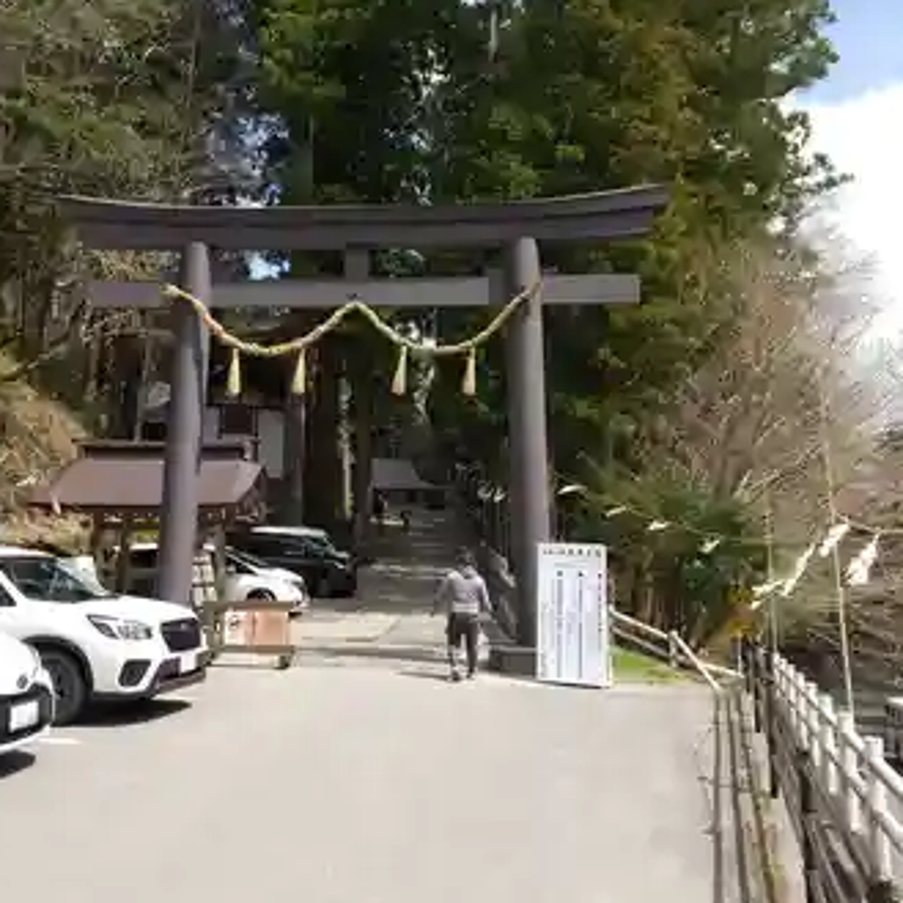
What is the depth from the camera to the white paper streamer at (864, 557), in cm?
960.9
